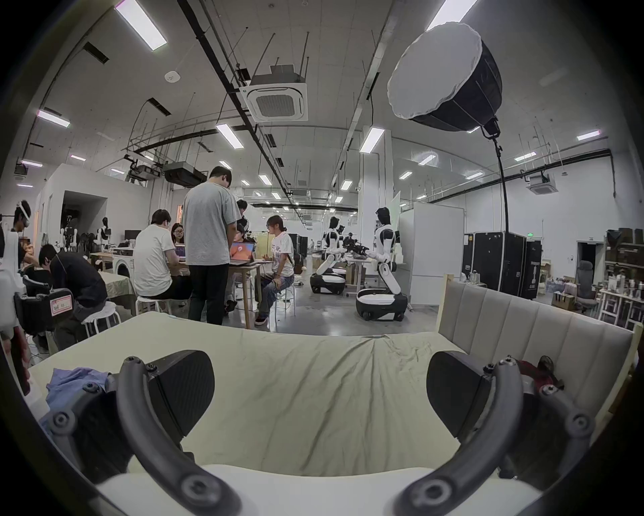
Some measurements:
### Let me know the depth of the spot at pixel 290,298.
A: 5.6 ft B: 10.4 ft
B

### How much is the distance from the spot at pixel 290,298 to the spot at pixel 176,209?
A: 9.9 ft B: 14.5 ft C: 21.1 ft
C

### Which of the two, the spot at pixel 159,326 or the spot at pixel 188,347, is further from the camera?
A: the spot at pixel 159,326 B: the spot at pixel 188,347
A

### How far back from the lens is the spot at pixel 418,311?
A: 6.4 ft B: 4.5 ft C: 9.1 ft
C

### Tell me how far into the scene the spot at pixel 381,129 sits, measured from the camera.
A: 10.4 ft B: 5.4 ft
A

### If you stretched a string from the spot at pixel 159,326 straight to the spot at pixel 410,163, how long would it be?
A: 26.1 ft B: 37.7 ft
A

### From where this photo was taken, how far away is the spot at pixel 176,209?
A: 19.5 ft B: 9.0 ft
A

